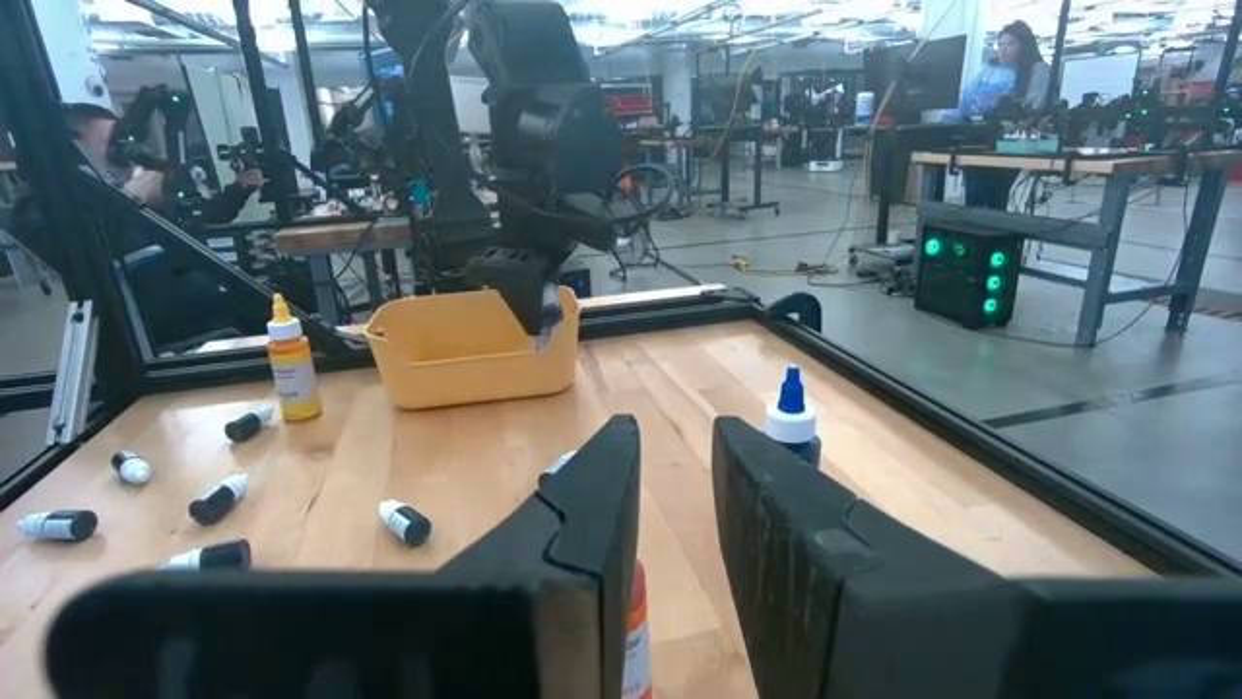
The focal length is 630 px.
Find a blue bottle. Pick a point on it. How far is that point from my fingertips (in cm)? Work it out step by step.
Where the fingertips would meet: at (681, 452), depth ≈ 10.9 cm
Blue bottle: at (790, 416), depth ≈ 34.8 cm
Ahead = object depth - fingertip depth = 34.8 - 10.9 = 23.9 cm
Right of the fingertips ≈ 8.4 cm
Down from the fingertips ≈ 2.1 cm
Total distance = √(ahead² + right² + down²) = √(23.9² + 8.4² + 2.1²) = 25.4 cm
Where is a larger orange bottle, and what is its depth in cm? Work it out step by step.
Pixel: (292, 360)
Edges: (277, 293), (302, 417)
Size in pixels = √((302 - 277)² + (417 - 293)²) = 126 px
Real size ≈ 11.7 cm
Distance = focal length × real size / size in pixels = 630 × 11.7 / 126 = 58.5 cm
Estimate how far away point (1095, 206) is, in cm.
312.2
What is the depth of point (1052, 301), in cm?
356.8
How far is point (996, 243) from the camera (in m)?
3.11
